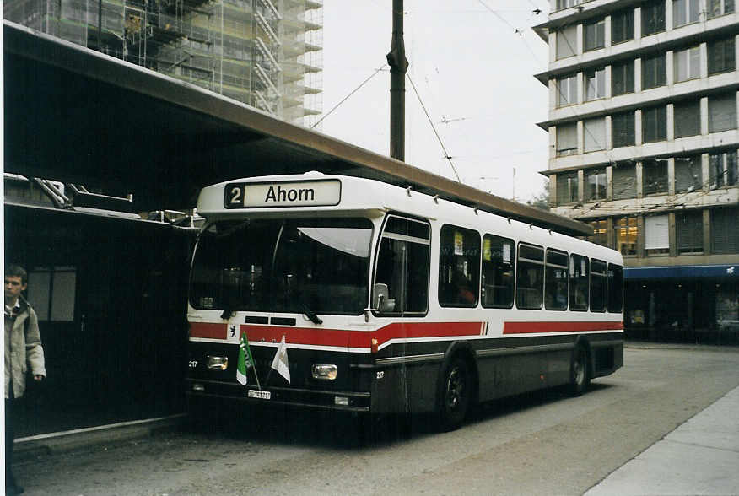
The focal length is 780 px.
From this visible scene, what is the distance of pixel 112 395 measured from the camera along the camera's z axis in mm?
11781

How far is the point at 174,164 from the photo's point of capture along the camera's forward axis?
11.7m

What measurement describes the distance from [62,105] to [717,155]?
42.7 m

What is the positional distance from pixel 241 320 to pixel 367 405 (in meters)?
1.79

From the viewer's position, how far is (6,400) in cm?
618

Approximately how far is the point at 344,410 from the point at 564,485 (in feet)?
7.74

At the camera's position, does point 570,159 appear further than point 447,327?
Yes

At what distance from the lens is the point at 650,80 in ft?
156

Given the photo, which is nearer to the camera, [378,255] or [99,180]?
[378,255]

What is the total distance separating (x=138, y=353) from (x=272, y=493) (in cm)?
632

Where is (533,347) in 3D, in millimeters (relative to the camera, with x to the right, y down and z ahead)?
(2657, 1619, 12586)

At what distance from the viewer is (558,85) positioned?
51.8 metres

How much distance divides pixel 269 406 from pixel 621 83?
4529 cm

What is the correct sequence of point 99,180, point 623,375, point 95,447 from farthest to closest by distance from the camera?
1. point 623,375
2. point 99,180
3. point 95,447

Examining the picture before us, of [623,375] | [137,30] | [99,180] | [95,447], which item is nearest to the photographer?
[95,447]

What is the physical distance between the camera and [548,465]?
26.3 feet

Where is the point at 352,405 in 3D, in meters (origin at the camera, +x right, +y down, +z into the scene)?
(-0.18, 1.66, 8.18)

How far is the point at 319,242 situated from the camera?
8.63 m

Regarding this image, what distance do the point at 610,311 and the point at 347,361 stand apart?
9.87 meters

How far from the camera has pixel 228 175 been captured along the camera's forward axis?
42.4 ft

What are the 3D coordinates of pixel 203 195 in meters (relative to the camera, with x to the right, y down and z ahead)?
(-2.01, -0.64, 9.42)

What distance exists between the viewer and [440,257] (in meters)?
9.77

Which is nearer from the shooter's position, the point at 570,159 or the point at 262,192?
the point at 262,192
